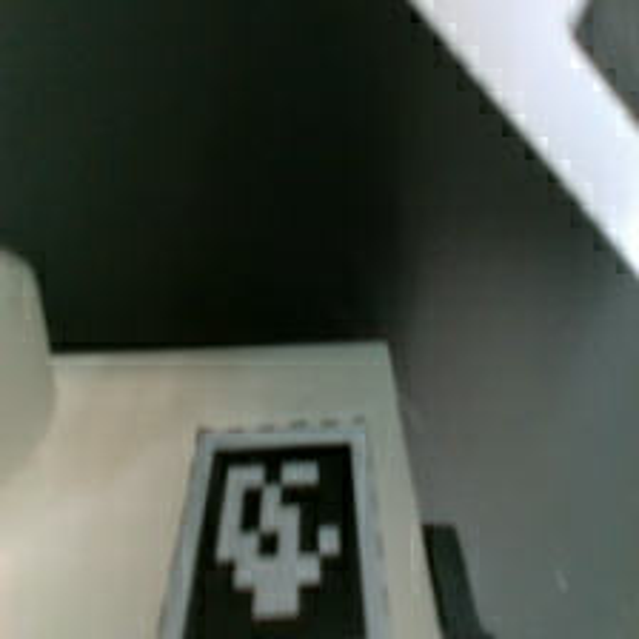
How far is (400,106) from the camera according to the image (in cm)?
9.1

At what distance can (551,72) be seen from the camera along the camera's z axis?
83 millimetres

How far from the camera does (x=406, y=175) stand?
0.309ft

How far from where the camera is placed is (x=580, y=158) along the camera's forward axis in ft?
0.29

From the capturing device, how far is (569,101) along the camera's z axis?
8.5 centimetres

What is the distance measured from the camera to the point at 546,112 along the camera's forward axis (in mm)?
85

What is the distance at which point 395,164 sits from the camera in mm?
94

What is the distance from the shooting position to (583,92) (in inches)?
3.32
